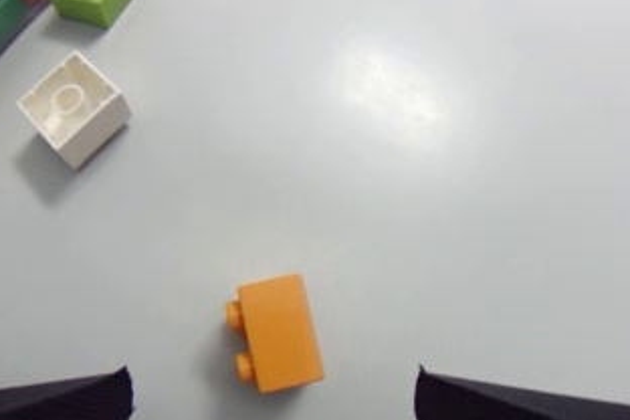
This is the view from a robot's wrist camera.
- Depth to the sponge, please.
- The camera can't see the sponge from here.
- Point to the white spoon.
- I can't find the white spoon in this picture.
